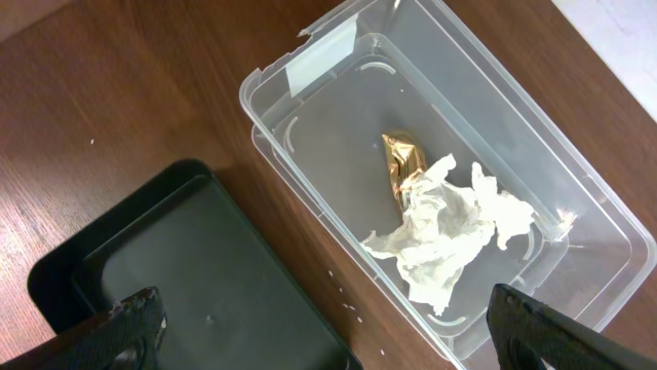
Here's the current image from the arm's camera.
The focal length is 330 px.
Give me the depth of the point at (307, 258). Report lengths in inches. 13.5
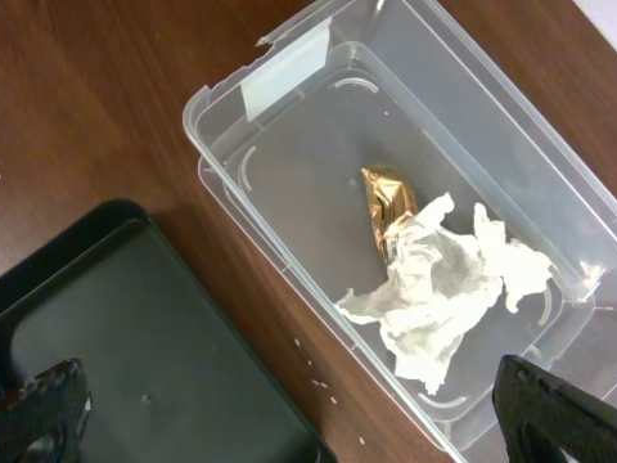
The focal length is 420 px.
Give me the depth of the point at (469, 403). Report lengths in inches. 13.7
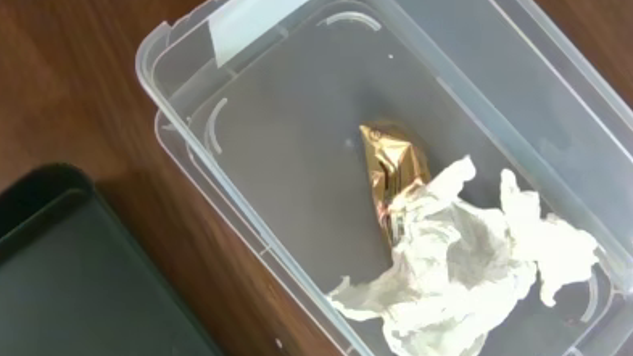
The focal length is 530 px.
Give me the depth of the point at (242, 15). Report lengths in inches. 12.2
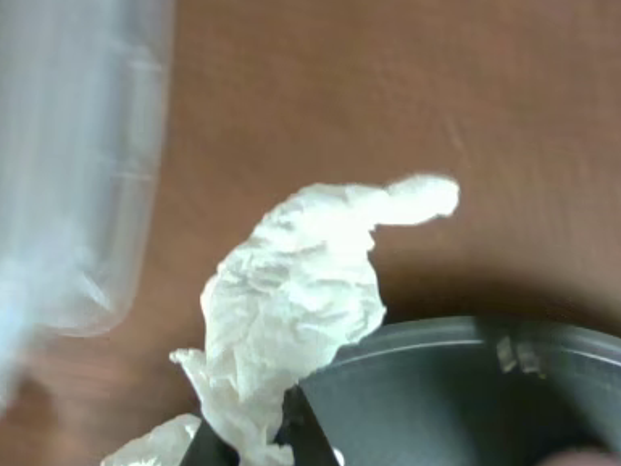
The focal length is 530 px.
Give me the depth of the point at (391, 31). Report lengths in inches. 8.7
